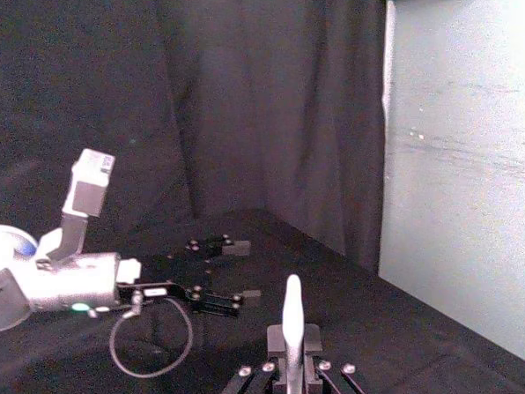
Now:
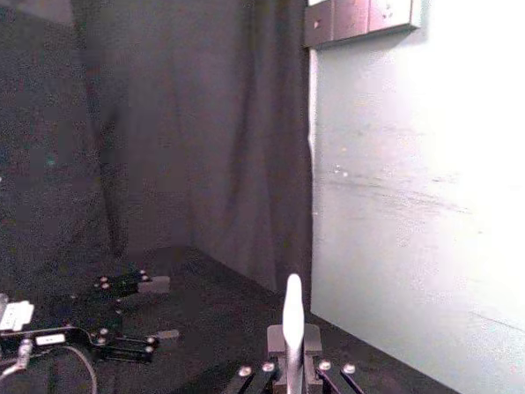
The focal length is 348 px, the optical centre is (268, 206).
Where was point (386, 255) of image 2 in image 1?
[462, 221]
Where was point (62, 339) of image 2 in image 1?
[164, 292]
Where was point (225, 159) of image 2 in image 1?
[296, 123]
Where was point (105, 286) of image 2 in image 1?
[195, 248]
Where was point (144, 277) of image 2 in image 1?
[227, 241]
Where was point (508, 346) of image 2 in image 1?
out of view
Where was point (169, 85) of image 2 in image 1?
[241, 50]
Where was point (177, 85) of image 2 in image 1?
[248, 50]
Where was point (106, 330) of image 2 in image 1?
[199, 288]
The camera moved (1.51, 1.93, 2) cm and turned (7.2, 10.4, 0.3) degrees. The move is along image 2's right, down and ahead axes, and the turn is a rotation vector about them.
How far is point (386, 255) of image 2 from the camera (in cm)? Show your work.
Match in image 1: (462, 221)
Lens distortion: small
Without the rotation = (462, 221) rotated by (-7.2, -10.4, -0.3) degrees = (388, 262)
Shift in y = 262 - 255 = 7 px, too small to triangulate
Depth: about 79.1 cm
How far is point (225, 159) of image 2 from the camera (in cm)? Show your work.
Match in image 1: (296, 123)
Lens distortion: small
Without the rotation = (296, 123) rotated by (-7.2, -10.4, -0.3) degrees = (232, 168)
Shift in y = 168 - 159 = 9 px, too small to triangulate
Depth: about 86.2 cm
